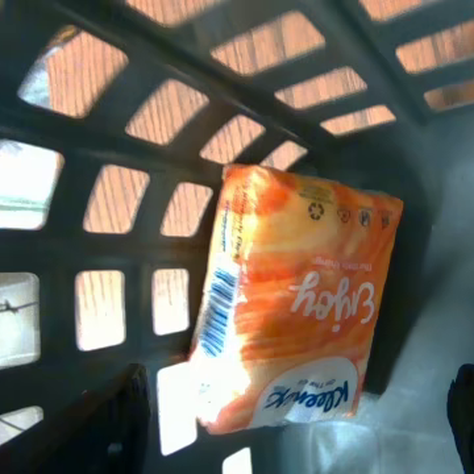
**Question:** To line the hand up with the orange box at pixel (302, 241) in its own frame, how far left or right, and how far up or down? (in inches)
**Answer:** right 0.1 inches, then up 0.8 inches

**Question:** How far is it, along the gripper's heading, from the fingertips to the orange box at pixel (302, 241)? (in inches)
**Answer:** 1.3 inches

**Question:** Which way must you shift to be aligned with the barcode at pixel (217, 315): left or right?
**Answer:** left

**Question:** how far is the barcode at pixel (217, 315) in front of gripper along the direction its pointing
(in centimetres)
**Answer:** 2.8 centimetres

